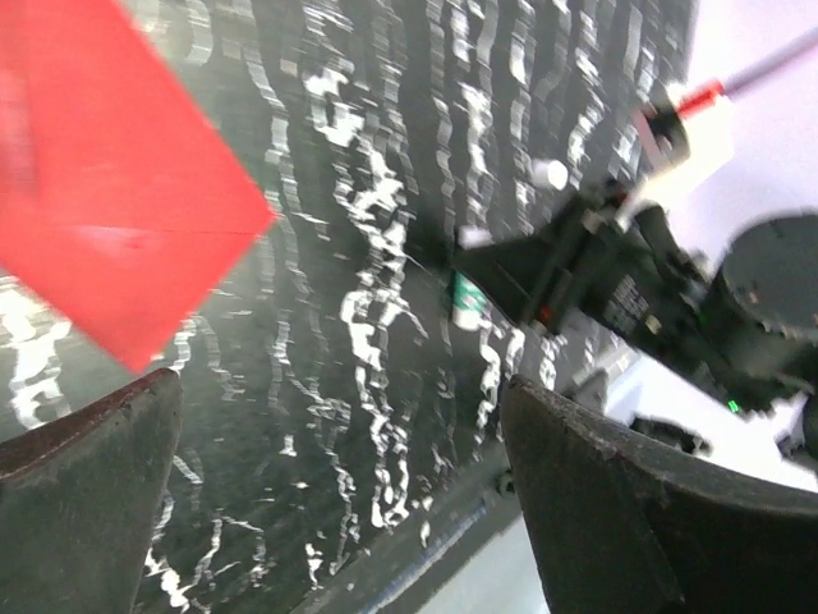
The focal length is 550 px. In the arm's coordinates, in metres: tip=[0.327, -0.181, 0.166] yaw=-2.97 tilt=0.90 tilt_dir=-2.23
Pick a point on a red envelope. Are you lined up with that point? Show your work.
Red envelope: pixel (17, 111)
Where the gripper would land if it went straight down: (121, 276)
Error right in the picture: about -0.032 m
Error up in the picture: about 0.069 m
Picture right, in the arm's axes = (cos(yaw), sin(yaw)) = (cos(-2.97), sin(-2.97)) = (-0.985, -0.171)
Picture up, in the arm's axes = (-sin(yaw), cos(yaw)) = (0.171, -0.985)
Move = error right * picture right + error up * picture up = -0.032 * (-0.985, -0.171) + 0.069 * (0.171, -0.985) = (0.043, -0.062) m
Goal = tip + move = (0.327, -0.181) + (0.043, -0.062) = (0.370, -0.243) m
Distance to move = sqrt(0.043^2 + (-0.062)^2) = 0.075 m
Lined up (within 0.02 m)? 0.075 >= 0.02, so no
